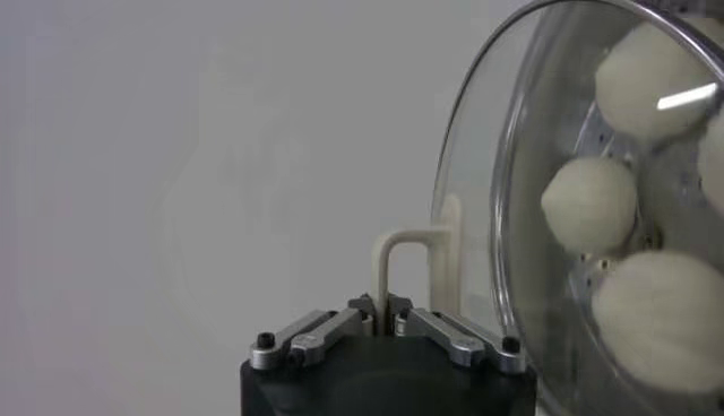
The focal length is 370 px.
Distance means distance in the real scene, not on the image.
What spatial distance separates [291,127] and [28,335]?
473 mm

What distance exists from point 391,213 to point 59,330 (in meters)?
0.50

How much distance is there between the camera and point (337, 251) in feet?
1.77

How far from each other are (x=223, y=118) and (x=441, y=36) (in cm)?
32.5

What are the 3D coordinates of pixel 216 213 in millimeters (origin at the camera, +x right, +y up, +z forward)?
(-210, -5, 530)

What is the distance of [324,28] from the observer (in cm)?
51.2

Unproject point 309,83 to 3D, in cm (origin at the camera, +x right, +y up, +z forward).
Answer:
(-7.7, 17.9, 52.6)

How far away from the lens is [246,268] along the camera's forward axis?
534mm

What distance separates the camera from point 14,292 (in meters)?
0.52

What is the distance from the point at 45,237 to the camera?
20.44 inches

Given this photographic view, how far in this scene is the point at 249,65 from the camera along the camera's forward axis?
1.697 ft

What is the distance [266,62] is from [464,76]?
27.6 centimetres

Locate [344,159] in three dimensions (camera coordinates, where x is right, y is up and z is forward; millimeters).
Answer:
(-28, 72, 541)

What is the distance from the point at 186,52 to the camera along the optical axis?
20.25 inches

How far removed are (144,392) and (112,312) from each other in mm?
123

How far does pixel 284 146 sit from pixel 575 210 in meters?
0.39

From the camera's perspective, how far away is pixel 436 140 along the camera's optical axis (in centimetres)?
52.9

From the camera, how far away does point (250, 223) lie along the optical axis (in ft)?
1.76
